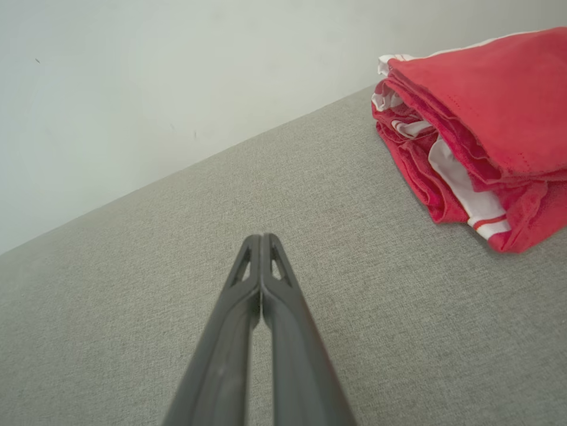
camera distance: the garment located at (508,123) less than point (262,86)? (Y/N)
Y.
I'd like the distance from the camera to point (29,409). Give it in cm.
Roughly 19.9 cm from the viewpoint.
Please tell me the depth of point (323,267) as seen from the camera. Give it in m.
Approximately 0.204 m.
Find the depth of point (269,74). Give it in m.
0.573 m, roughly.
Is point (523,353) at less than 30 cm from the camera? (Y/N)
Y.
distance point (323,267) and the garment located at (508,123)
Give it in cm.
It comes to 13.5 cm.
